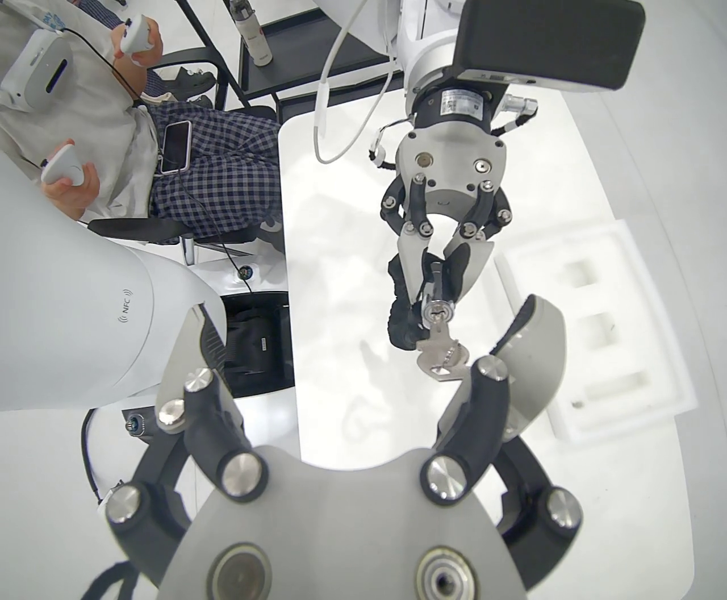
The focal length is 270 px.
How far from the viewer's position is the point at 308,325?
1.659 feet

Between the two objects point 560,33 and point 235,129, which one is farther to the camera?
point 235,129

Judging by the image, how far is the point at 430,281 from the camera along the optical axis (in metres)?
0.182

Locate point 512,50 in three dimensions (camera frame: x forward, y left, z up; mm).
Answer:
(95, -62, 91)

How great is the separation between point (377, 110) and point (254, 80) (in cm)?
69.4

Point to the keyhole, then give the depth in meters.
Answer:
[437,309], 0.164 meters

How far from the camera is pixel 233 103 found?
1394mm

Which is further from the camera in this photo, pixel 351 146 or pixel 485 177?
pixel 351 146

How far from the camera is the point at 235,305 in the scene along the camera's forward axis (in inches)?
32.97

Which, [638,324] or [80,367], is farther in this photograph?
[638,324]

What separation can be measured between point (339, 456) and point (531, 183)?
59.7 centimetres

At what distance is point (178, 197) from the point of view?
0.659m

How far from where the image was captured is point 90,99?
21.08 inches

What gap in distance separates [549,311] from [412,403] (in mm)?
407

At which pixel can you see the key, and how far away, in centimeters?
(440, 355), 14.4 centimeters

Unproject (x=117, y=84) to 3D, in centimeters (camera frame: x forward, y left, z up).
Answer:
(59.7, 55.6, 48.7)

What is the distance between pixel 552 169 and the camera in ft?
1.589

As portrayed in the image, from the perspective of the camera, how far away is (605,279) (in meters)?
0.399

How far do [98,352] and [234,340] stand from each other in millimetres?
585
